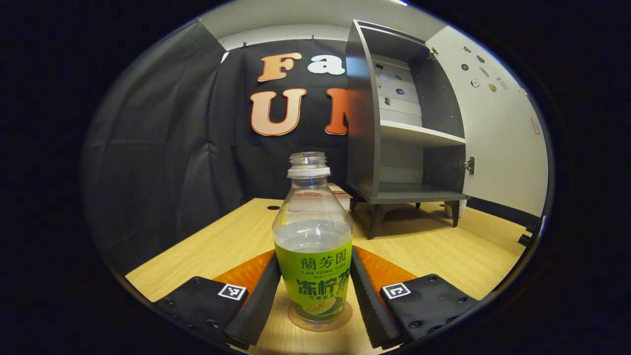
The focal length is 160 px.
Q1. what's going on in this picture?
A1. a gripper is positioned around a clear plastic bottle with a green label on a wooden table, with an open grey cabinet and big letters on a dark cloth behind it.

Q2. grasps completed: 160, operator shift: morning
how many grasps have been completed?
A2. 160 grasps

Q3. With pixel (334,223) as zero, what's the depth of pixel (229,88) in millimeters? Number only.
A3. 601

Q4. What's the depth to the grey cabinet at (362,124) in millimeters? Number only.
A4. 429

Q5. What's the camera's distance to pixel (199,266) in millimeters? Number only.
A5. 215

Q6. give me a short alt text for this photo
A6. fisheye view of an open bottle between two gripper fingers on a wooden tabletop.

